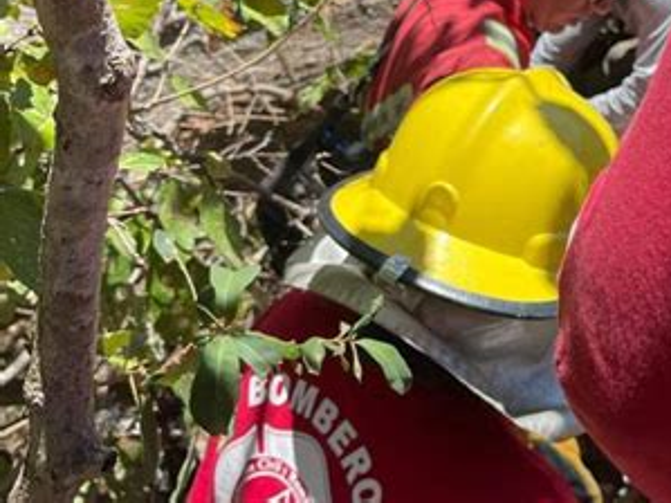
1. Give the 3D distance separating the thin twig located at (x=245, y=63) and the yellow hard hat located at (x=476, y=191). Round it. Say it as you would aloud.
thirty-six centimetres
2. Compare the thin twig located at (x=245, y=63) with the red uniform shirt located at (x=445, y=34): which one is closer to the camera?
the thin twig
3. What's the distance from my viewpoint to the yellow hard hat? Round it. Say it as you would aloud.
two hundred forty-six centimetres
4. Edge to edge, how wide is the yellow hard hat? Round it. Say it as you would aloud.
twenty-seven centimetres
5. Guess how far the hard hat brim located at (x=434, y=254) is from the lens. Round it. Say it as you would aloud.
two hundred forty-one centimetres
